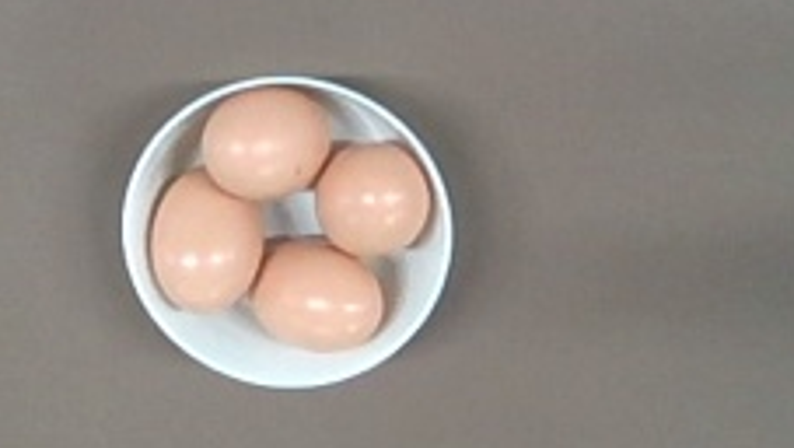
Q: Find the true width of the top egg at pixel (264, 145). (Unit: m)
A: That'd be about 0.045 meters.
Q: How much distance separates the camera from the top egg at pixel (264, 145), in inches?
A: Approximately 18.7 inches.
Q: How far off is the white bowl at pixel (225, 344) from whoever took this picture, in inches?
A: Around 20.1 inches.
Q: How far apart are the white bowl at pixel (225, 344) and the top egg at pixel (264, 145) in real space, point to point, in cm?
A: ~8.4 centimeters
